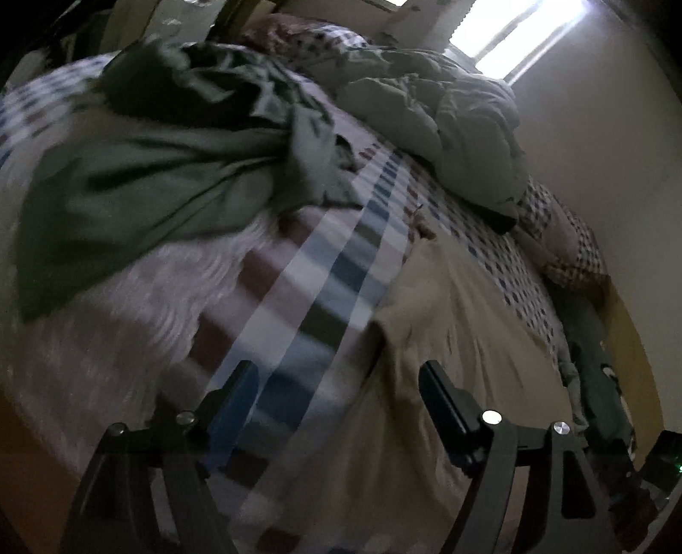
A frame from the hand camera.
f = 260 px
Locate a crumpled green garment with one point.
(148,178)
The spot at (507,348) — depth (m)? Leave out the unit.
0.227
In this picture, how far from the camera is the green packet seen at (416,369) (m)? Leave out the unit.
No green packet in this image.
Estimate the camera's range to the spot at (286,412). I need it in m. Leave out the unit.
0.118
